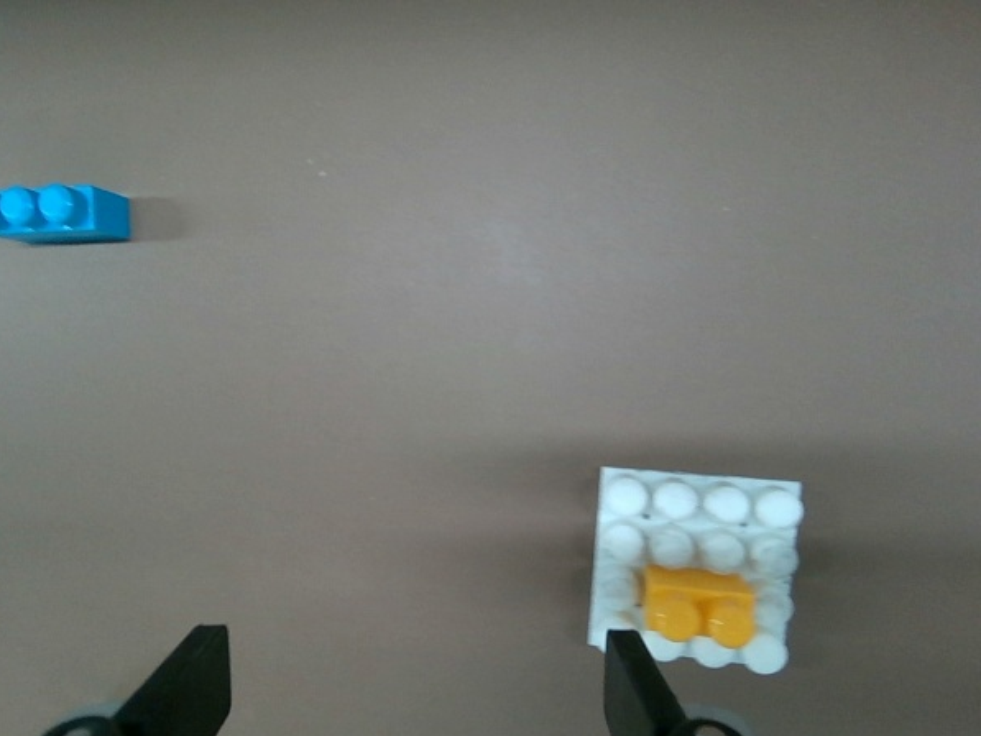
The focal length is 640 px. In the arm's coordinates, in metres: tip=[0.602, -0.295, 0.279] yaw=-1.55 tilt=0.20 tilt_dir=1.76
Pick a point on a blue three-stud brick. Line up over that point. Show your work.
Blue three-stud brick: at (45, 216)
Spot straight below the gripper: (525, 439)
Gap right in the image ≈ -0.333 m
Gap up in the image ≈ 0.163 m
Image right, in the arm's axes = (cos(yaw), sin(yaw)) = (cos(-1.55), sin(-1.55)) = (0.021, -1.000)
Image up, in the arm's axes = (-sin(yaw), cos(yaw)) = (1.000, 0.021)
Move = gap right × image right + gap up × image up = -0.333 × (0.021, -1.000) + 0.163 × (1.000, 0.021) = (0.156, 0.336) m
Goal = tip + move = (0.602, -0.295) + (0.156, 0.336) = (0.758, 0.041) m
Distance to move = √(0.156² + 0.336²) = 0.370 m
Lined up before the move (within 0.02 m)? 0.370 ≥ 0.02, so no
